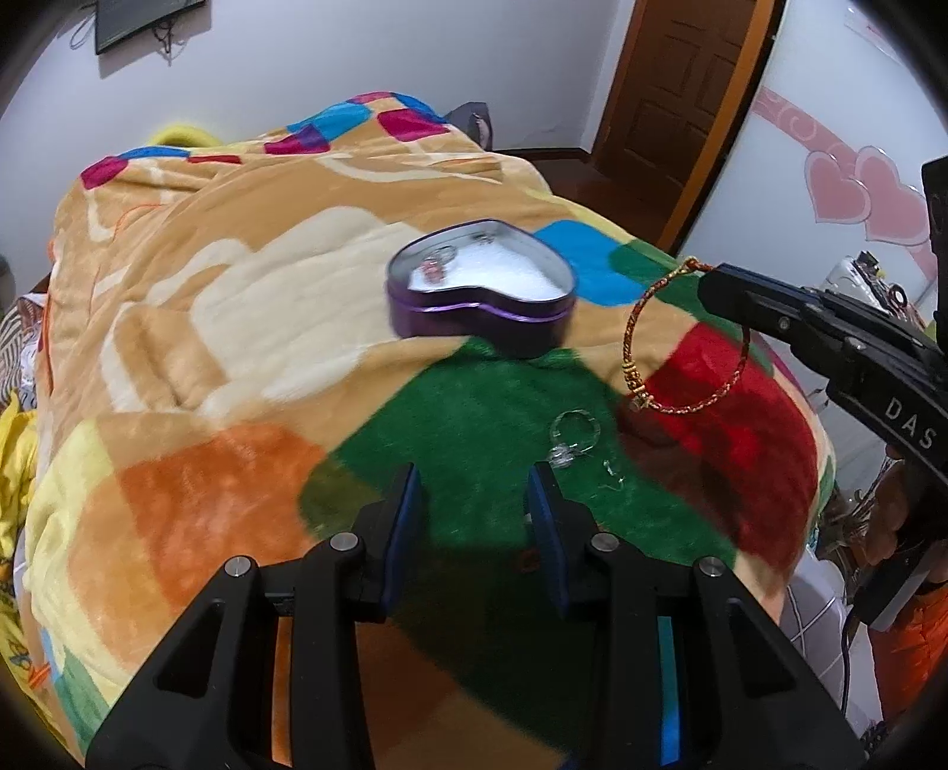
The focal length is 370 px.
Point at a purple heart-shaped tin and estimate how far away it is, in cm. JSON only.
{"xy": [480, 297], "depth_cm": 17.2}
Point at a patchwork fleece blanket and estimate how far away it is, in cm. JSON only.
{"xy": [237, 332], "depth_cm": 18.3}
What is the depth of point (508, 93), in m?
1.31
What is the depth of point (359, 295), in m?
0.21
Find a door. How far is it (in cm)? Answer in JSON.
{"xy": [682, 101], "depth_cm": 112.3}
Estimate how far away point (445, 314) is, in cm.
17.7
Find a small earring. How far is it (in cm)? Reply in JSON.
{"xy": [612, 474], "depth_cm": 15.2}
